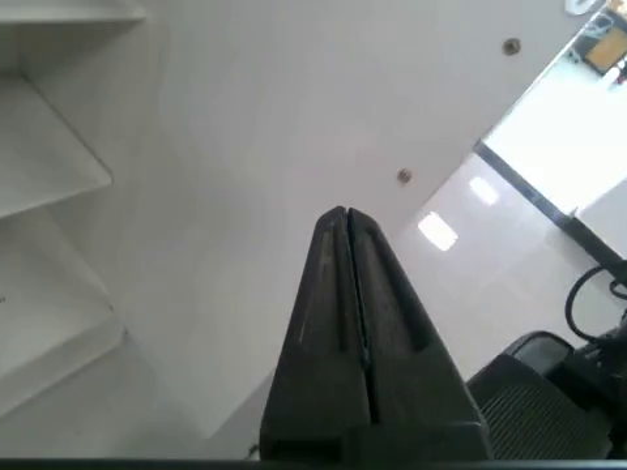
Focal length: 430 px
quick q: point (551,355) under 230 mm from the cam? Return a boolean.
False
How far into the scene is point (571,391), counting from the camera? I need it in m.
0.313 m
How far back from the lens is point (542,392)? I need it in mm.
290 mm
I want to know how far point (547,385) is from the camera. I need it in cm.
29.4 cm
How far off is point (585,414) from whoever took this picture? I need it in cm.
28.9 cm
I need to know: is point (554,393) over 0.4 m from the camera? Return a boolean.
False
